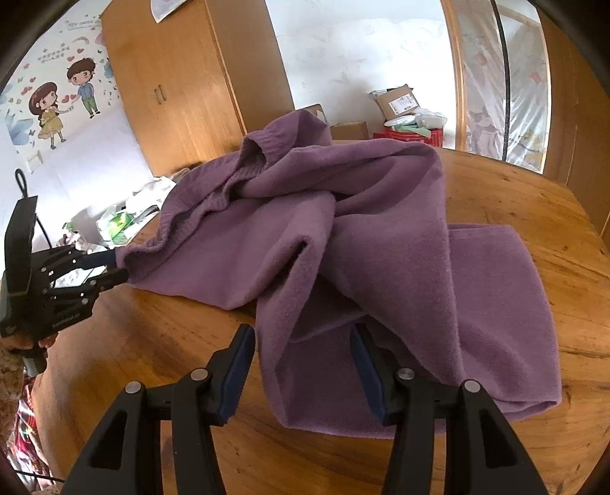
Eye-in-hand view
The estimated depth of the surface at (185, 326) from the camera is 18 cm.
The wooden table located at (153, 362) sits 16 cm from the camera.
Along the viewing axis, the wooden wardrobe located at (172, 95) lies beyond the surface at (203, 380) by 70 cm.
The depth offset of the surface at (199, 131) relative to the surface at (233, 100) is 14 cm.
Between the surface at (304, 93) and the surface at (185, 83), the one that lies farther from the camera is the surface at (304, 93).
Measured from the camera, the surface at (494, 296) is 13 cm away.
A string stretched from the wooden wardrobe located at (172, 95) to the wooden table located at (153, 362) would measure 119 cm.
